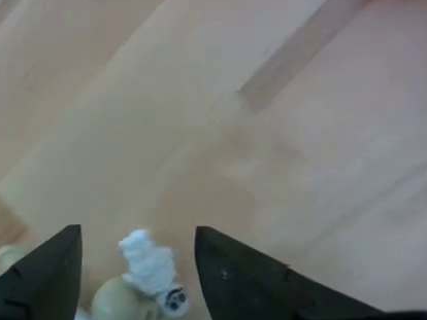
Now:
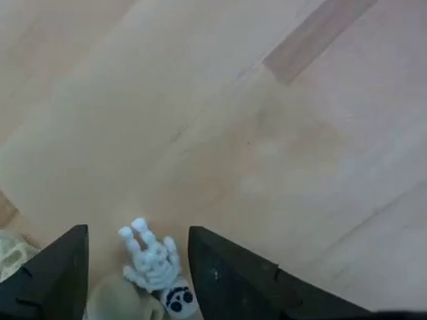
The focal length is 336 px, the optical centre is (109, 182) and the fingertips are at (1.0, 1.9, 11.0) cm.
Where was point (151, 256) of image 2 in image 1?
[149, 263]
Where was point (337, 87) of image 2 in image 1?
[300, 116]
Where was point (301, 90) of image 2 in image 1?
[269, 119]
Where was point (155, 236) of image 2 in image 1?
[154, 245]
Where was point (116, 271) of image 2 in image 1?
[116, 276]
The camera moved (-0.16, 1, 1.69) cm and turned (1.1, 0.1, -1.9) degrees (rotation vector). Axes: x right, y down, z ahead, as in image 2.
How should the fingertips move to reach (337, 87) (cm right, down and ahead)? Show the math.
Match in image 1: (300, 116)
Lens distortion: small
With the camera's turn undone = (300, 116) rotated by (-1.1, -0.1, 1.9) degrees = (301, 129)
Shift in y = 129 - 87 = 42 px
Pixels from centre = 129 - 182 = -53 px
Depth = (focal length * move down - pixels from centre * move ahead) / shift = (336 * 1 - (-53) * 1.69) / 42 = (336 - (-89.57)) / 42 = 425.57 / 42 = 10.1 cm
Right of the camera: about 7.0 cm
Down from the camera: about -2.9 cm
From the fingertips = (right, down, depth) - fingertips = (7.0, -2.9, 10.1) - (1.0, 1.9, 11.0) = (6.0, -4.8, -0.9) cm
Between the fingers? no
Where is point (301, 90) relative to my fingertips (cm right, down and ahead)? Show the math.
Match in image 1: (269, 119)
Lens distortion: small
With the camera's turn undone = (269, 119) rotated by (-1.1, -0.1, 1.9) degrees = (270, 131)
Shift in y = 131 - 90 = 41 px
Pixels from centre = 131 - 182 = -51 px
Depth = (focal length * move down - pixels from centre * move ahead) / shift = (336 * 1 - (-51) * 1.69) / 41 = (336 - (-86.19)) / 41 = 422.19 / 41 = 10.3 cm
Right of the camera = (x - centre x) * depth / focal length = (301 - 109) * 10.3 / 336 = 5.9 cm
Down from the camera = (y - centre y) * depth / focal length = (90 - 182) * 10.3 / 336 = -2.8 cm
From the fingertips = (right, down, depth) - fingertips = (5.9, -2.8, 10.3) - (1.0, 1.9, 11.0) = (4.9, -4.7, -0.7) cm
Between the fingers? no
